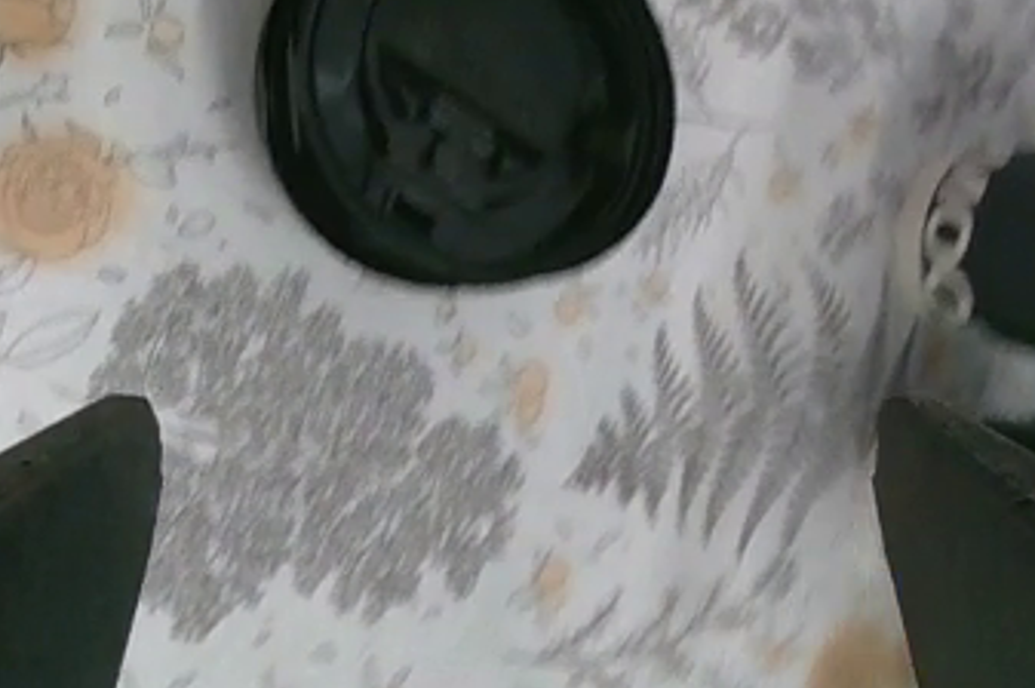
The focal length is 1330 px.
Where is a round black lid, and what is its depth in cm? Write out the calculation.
Position in the image: (465, 102)
Endpoints: (259, 82), (671, 82)
Size in the image = 671 - 259 = 412 px
Actual size ≈ 9.7 cm
Distance = focal length * actual size / size in the image = 1330 * 9.7 / 412 = 31.3 cm
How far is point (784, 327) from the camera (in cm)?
42.9
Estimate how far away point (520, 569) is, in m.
0.375
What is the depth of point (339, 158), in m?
0.286
